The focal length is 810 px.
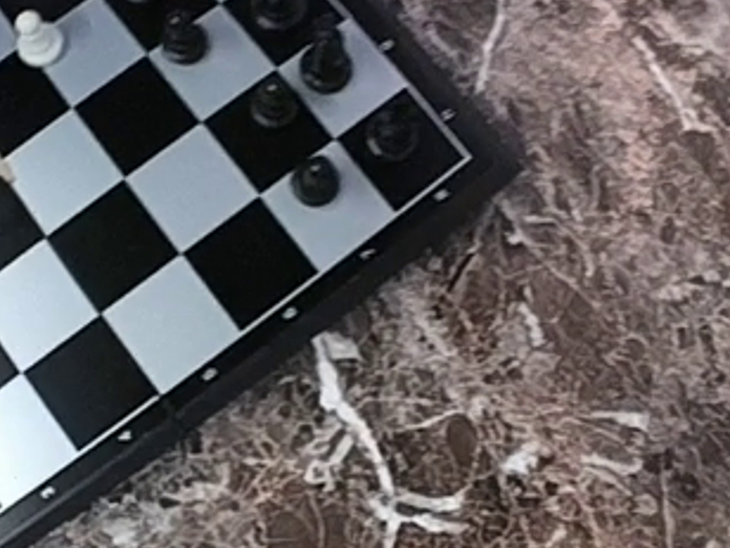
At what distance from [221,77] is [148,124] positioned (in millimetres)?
30

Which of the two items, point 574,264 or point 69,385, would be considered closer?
point 69,385

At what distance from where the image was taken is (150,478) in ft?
0.848

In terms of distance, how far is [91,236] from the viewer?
251mm

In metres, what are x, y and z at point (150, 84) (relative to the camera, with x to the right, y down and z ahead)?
(-0.071, -0.064, 0.261)

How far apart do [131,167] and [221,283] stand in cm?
4.9

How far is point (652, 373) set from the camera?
0.940ft

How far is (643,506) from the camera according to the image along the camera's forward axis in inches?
10.99

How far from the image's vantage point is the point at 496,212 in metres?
0.287

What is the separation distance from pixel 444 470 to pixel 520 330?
55mm

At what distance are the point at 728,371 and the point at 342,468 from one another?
15.1 centimetres

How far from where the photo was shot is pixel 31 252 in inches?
9.75

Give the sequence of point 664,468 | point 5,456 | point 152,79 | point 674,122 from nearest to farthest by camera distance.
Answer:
point 5,456 < point 152,79 < point 664,468 < point 674,122

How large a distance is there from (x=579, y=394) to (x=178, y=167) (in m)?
0.159

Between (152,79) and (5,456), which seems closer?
(5,456)

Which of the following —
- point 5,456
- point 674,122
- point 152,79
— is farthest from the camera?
point 674,122

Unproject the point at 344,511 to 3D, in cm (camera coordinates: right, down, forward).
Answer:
(-0.5, 7.9, 26.6)

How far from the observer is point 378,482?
0.268m

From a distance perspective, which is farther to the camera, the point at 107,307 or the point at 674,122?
the point at 674,122

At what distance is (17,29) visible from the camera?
0.236 m

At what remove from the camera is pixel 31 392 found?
0.792 ft

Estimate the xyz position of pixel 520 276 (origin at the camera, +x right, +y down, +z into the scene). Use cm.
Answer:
(5.5, 0.1, 28.5)

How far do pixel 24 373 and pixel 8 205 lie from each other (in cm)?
5.6
